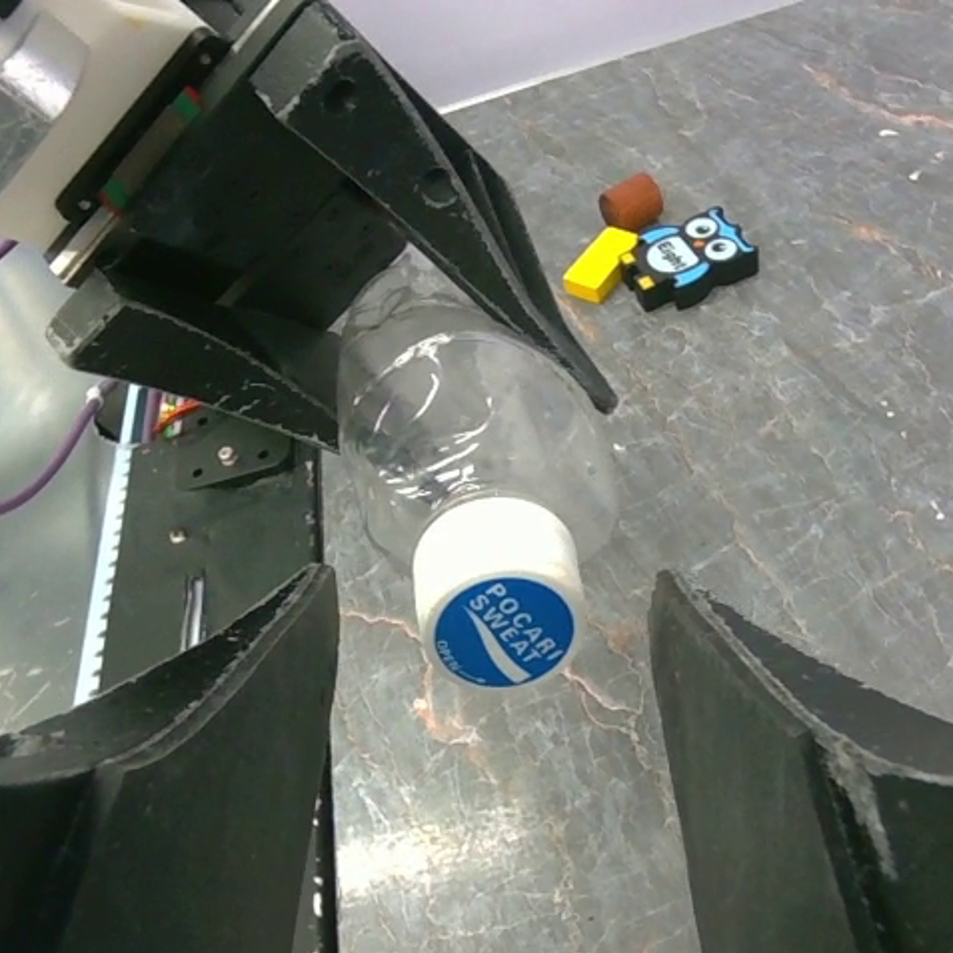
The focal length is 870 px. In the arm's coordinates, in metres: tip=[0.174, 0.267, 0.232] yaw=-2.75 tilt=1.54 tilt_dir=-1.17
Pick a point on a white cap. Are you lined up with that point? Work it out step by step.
White cap: at (498, 590)
Where the gripper would land if lowered vertically: (494, 579)
Error right in the picture: about 0.002 m
Error up in the picture: about -0.005 m
Picture right, in the arm's axes = (cos(yaw), sin(yaw)) = (cos(-2.75), sin(-2.75)) = (-0.924, -0.382)
Picture up, in the arm's axes = (-sin(yaw), cos(yaw)) = (0.382, -0.924)
Move = error right * picture right + error up * picture up = 0.002 * (-0.924, -0.382) + (-0.005) * (0.382, -0.924) = (-0.004, 0.004) m
Target = tip + move = (0.174, 0.267) + (-0.004, 0.004) = (0.170, 0.271) m
Distance to move = sqrt((-0.004)^2 + 0.004^2) = 0.006 m
Lined up (within 0.02 m)? 0.006 < 0.02, so yes
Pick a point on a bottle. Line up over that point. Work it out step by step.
Bottle: at (474, 444)
Where the gripper would land if lowered vertically: (494, 579)
Error right in the picture: about -0.004 m
Error up in the picture: about 0.032 m
Picture right, in the arm's axes = (cos(yaw), sin(yaw)) = (cos(-2.75), sin(-2.75)) = (-0.924, -0.382)
Picture up, in the arm's axes = (-sin(yaw), cos(yaw)) = (0.382, -0.924)
Move = error right * picture right + error up * picture up = -0.004 * (-0.924, -0.382) + 0.032 * (0.382, -0.924) = (0.016, -0.028) m
Target = tip + move = (0.174, 0.267) + (0.016, -0.028) = (0.190, 0.239) m
Distance to move = sqrt(0.016^2 + (-0.028)^2) = 0.032 m
Already lined up (within 0.02 m)? 0.032 >= 0.02, so no
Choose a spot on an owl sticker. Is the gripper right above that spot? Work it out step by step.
Owl sticker: at (692, 258)
Where the gripper would land if lowered vertically: (494, 579)
Error right in the picture: about 0.066 m
Error up in the picture: about 0.318 m
Picture right, in the arm's axes = (cos(yaw), sin(yaw)) = (cos(-2.75), sin(-2.75)) = (-0.924, -0.382)
Picture up, in the arm's axes = (-sin(yaw), cos(yaw)) = (0.382, -0.924)
Move = error right * picture right + error up * picture up = 0.066 * (-0.924, -0.382) + 0.318 * (0.382, -0.924) = (0.060, -0.319) m
Target = tip + move = (0.174, 0.267) + (0.060, -0.319) = (0.234, -0.052) m
Distance to move = sqrt(0.060^2 + (-0.319)^2) = 0.325 m
Lined up (within 0.02 m)? 0.325 >= 0.02, so no
